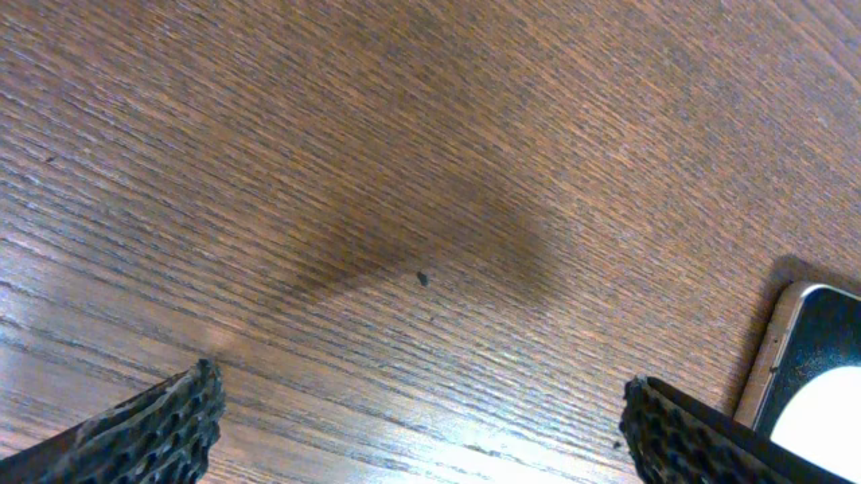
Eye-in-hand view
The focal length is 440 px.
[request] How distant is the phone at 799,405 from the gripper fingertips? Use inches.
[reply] Estimated at 4.8 in.
